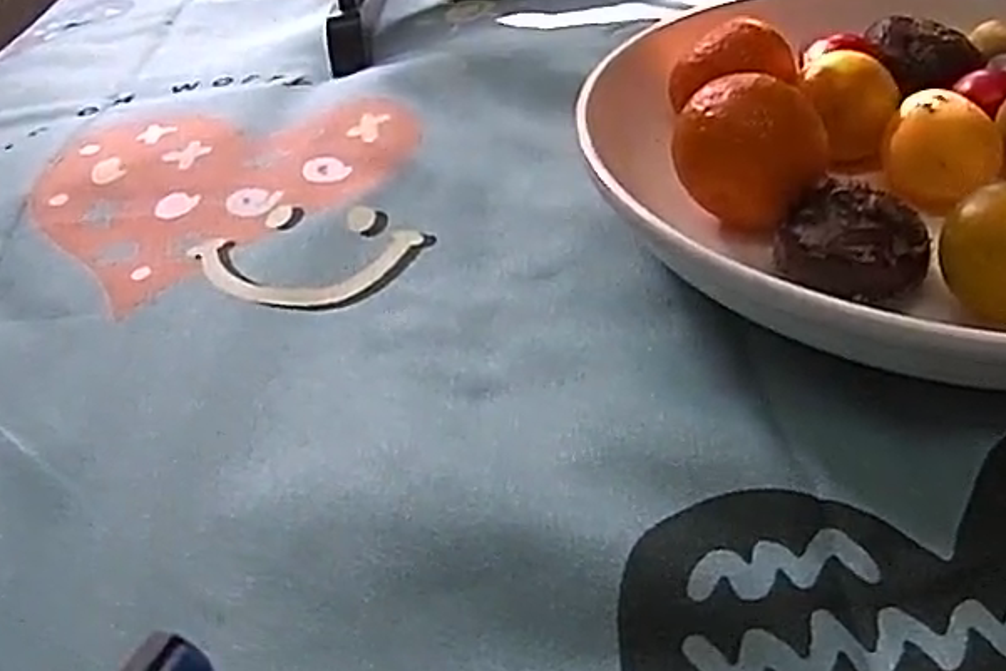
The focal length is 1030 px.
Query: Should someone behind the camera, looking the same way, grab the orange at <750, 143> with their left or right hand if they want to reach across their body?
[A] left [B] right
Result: A
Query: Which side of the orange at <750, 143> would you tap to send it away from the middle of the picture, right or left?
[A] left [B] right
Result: A
